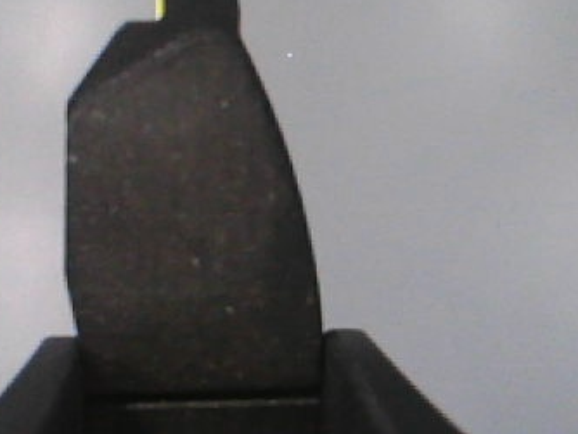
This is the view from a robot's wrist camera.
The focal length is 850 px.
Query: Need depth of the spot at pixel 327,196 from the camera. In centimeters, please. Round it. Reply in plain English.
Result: Looking through the camera, the spot at pixel 327,196 is about 145 centimeters away.
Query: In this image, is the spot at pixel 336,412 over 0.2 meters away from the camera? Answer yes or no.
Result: no
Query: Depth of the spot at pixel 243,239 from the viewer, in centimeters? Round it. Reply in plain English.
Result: The spot at pixel 243,239 appears at a camera distance of 12 centimeters.
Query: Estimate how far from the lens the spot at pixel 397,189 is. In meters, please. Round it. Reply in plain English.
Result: The spot at pixel 397,189 lies at roughly 1.46 meters from the camera.
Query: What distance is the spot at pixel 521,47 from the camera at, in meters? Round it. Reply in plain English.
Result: The camera is separated from the spot at pixel 521,47 by 1.70 meters.
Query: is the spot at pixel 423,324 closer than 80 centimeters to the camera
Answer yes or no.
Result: no
